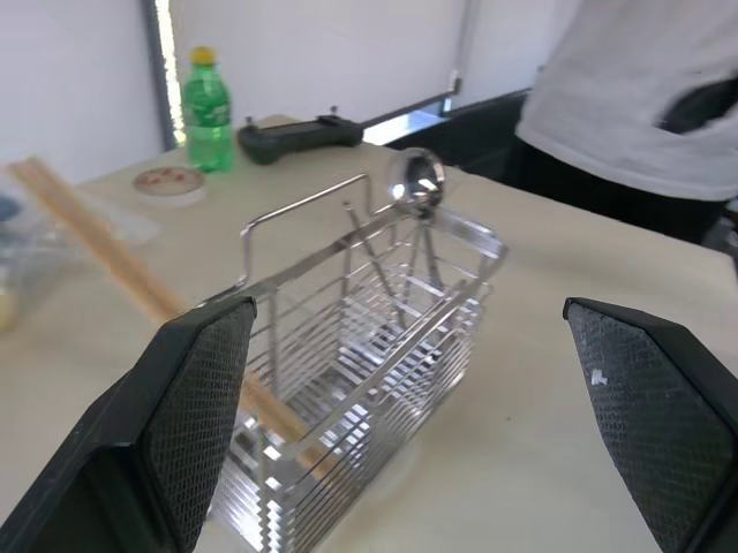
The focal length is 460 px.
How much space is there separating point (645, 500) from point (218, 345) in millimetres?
77

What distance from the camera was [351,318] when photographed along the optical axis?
375 millimetres

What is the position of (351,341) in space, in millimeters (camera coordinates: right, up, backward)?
(-16, -53, -371)

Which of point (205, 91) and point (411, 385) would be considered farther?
point (205, 91)

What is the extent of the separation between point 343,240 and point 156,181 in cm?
43.4

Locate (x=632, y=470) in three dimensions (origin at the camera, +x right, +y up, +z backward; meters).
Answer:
(0.045, -0.034, -0.078)

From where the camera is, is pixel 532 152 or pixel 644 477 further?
pixel 532 152

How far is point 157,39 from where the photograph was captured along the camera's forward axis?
80.9 centimetres

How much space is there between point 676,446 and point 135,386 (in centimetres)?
7.9

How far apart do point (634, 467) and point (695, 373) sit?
0.023 metres

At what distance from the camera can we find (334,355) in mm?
361

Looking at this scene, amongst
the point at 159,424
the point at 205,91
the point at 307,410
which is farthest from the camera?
the point at 205,91

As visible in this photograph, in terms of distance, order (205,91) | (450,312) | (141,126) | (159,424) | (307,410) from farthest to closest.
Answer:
(141,126), (205,91), (307,410), (450,312), (159,424)

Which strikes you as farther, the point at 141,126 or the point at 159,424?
the point at 141,126

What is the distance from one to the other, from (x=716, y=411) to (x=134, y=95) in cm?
94.6

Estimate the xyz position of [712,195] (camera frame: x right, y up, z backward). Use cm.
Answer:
(57.5, 13.8, -75.8)

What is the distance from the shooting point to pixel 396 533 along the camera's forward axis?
0.904ft

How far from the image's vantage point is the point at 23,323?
0.386 metres

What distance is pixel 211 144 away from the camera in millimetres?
648

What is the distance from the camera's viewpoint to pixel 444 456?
0.320m

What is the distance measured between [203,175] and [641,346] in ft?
2.111

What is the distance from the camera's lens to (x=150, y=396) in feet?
0.204

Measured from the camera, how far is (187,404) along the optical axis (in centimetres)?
6.8
